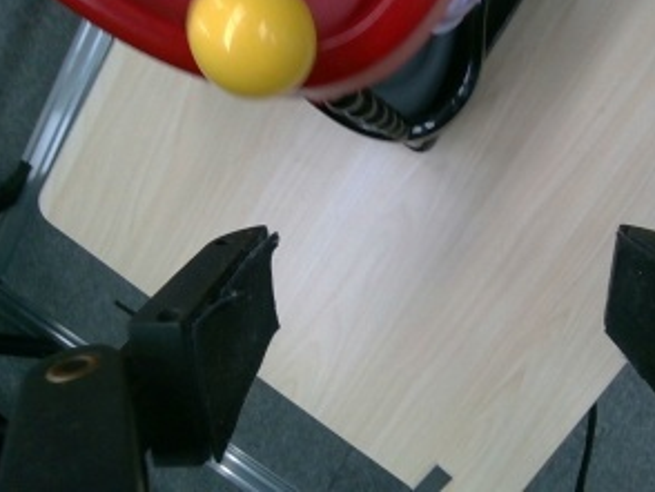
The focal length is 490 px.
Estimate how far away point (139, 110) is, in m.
0.497
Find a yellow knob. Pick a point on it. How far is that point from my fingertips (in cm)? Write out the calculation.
Where the fingertips would meet: pixel (433, 257), depth: about 11.4 cm
Yellow knob: pixel (252, 32), depth: about 11.3 cm
Forward = object depth - fingertip depth = 11.3 - 11.4 = -0.1 cm
Right of the fingertips: about -4.2 cm
Down from the fingertips: about -5.3 cm
Distance = sqrt(forward^2 + right^2 + down^2) = sqrt((-0.1)^2 + (-4.2)^2 + (-5.3)^2) = 6.8 cm
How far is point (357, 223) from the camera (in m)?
0.471
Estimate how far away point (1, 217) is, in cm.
117.7
